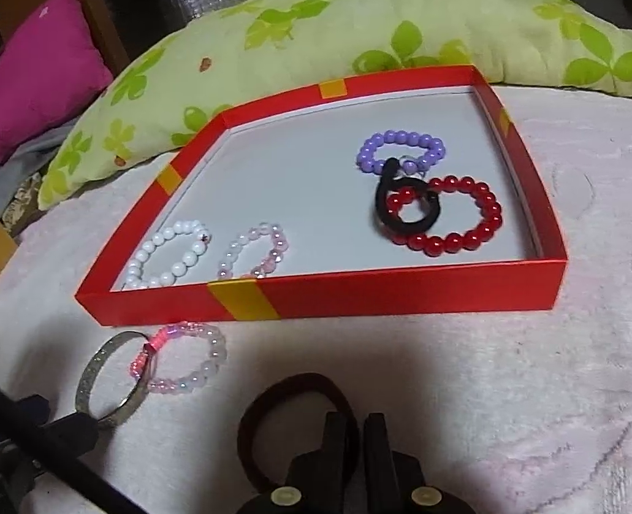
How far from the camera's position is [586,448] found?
0.094 meters

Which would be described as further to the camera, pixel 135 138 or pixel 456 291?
pixel 135 138

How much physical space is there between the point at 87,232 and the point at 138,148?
0.470ft

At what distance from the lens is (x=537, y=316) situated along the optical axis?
140mm

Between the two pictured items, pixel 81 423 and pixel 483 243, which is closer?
pixel 81 423

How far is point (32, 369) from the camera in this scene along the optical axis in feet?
0.739

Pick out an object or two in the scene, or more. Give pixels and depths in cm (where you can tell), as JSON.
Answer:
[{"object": "red box", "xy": [405, 292], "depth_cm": 14.9}, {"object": "dark maroon hair tie", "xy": [292, 382]}]

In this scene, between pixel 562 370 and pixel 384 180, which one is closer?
pixel 562 370

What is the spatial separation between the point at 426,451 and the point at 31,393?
269 mm

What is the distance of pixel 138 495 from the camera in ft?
0.434

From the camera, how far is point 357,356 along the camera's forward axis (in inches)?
6.01

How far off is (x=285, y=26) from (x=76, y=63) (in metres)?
0.583

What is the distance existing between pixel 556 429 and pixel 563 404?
0.011 meters

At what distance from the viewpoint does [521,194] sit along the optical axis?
189 mm

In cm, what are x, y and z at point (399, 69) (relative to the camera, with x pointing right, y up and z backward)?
(7.8, 19.5, -34.4)

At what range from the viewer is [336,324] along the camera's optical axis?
0.548 ft

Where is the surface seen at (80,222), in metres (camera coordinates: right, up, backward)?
(-0.288, 0.055, -0.398)

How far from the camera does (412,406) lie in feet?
0.423
